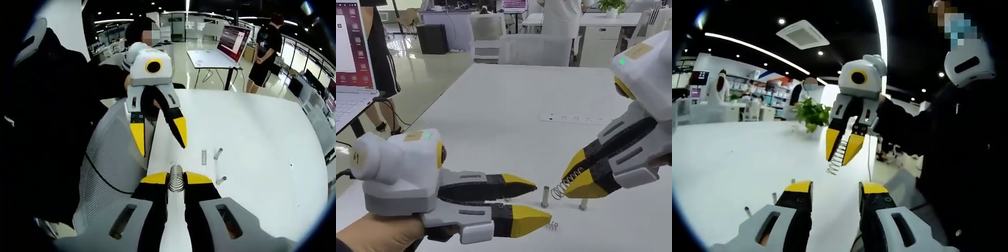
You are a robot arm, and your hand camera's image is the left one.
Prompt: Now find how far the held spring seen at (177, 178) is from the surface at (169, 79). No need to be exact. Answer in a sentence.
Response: Between the surface at (169, 79) and the held spring seen at (177, 178), the distance is 17 centimeters.

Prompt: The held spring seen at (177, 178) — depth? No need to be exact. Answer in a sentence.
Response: Along the camera's viewing axis, the held spring seen at (177, 178) is 10 centimeters out.

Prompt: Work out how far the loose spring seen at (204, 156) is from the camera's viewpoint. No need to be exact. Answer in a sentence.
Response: The loose spring seen at (204, 156) sits 34 centimeters from the camera.

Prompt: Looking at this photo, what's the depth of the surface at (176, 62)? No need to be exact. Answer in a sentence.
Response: The photo places the surface at (176, 62) at a depth of 291 centimeters.

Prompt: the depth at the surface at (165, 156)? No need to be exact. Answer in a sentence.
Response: In this image, the depth of the surface at (165, 156) is roughly 35 centimeters.

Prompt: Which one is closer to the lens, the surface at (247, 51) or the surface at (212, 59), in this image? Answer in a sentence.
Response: Between the surface at (247, 51) and the surface at (212, 59), the one more in the foreground is the surface at (212, 59).

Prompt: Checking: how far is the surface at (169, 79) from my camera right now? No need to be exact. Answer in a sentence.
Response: From the lens, the surface at (169, 79) is about 19 centimeters away.

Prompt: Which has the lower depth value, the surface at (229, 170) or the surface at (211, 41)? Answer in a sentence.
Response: Comparing the surface at (229, 170) and the surface at (211, 41), the smaller distance from the camera belongs to the surface at (229, 170).

